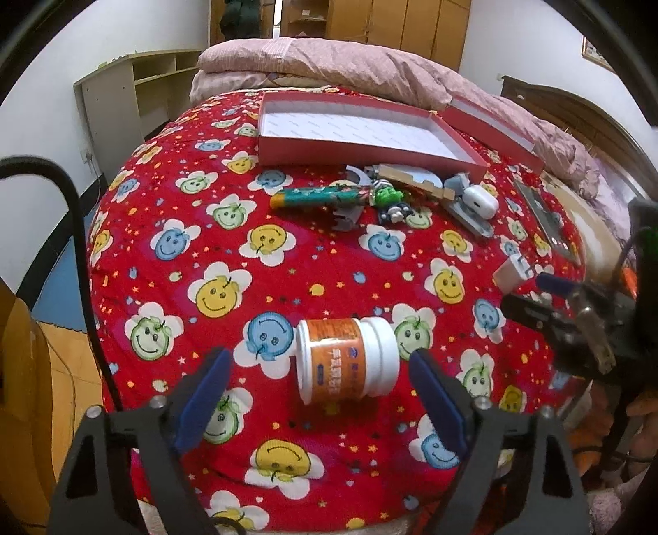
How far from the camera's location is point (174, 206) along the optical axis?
18.2 centimetres

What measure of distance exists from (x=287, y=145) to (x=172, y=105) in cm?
226.2

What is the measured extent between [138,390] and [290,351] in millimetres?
93

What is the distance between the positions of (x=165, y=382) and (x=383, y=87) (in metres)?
0.919

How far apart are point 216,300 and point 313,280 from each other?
63 millimetres

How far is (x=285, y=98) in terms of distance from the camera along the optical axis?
29.5cm

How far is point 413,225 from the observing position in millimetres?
202

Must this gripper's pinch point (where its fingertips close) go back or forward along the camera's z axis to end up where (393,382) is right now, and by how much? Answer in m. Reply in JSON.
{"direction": "back", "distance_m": 0.026}

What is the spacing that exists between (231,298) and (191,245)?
0.180 feet

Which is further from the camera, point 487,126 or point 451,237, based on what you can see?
point 487,126

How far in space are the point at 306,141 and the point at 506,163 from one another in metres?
0.452

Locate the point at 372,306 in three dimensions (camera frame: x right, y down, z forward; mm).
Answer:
(34, 16, 157)

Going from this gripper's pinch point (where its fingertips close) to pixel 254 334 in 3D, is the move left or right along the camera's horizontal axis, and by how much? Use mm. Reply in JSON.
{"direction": "left", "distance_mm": 36}

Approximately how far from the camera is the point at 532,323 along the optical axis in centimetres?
11.9

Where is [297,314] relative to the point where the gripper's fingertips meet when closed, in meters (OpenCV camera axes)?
(-0.012, -0.015, 0.019)

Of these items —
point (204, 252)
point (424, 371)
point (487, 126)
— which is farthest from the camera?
point (487, 126)

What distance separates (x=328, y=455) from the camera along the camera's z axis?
0.106 m

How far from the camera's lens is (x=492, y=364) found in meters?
0.140

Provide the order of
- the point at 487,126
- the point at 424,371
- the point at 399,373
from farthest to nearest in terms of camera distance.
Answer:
the point at 487,126 → the point at 399,373 → the point at 424,371

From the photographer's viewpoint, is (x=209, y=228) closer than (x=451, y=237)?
Yes

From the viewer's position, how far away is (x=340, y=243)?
0.183m

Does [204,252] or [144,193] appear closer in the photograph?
[204,252]

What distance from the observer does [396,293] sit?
0.537 feet

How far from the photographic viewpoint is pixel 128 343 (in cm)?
11.6

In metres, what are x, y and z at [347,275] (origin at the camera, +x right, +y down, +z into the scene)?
(0.019, -0.004, 0.168)

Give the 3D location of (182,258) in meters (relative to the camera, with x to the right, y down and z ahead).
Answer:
(-0.095, -0.016, 0.157)

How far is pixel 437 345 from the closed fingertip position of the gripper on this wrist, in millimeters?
78
